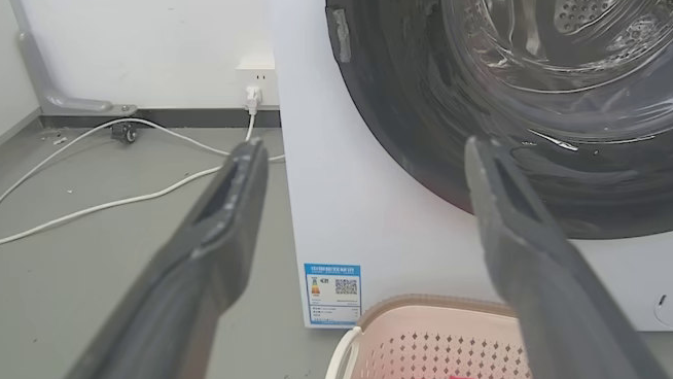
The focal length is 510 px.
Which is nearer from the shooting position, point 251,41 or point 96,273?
point 96,273

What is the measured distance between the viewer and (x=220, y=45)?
3.812 ft

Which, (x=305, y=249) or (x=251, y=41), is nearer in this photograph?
(x=305, y=249)

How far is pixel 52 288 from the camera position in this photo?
0.893 m

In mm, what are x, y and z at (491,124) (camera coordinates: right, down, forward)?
(150, -63, 480)

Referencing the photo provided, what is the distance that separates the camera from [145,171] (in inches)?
45.89

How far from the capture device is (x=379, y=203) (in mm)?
574

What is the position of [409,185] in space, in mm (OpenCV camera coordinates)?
(79, -5, 553)

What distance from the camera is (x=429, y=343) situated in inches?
24.19

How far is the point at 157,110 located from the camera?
1289mm

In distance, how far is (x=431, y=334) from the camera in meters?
0.606

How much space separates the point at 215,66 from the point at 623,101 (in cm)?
94.6

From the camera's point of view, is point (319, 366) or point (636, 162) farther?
point (319, 366)

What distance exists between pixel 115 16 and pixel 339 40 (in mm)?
908

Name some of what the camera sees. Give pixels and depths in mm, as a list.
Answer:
- basket (422, 363): 630 mm

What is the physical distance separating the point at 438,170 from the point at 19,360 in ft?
2.207

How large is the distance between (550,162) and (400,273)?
23.9cm

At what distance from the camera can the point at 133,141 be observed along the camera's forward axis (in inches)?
50.00
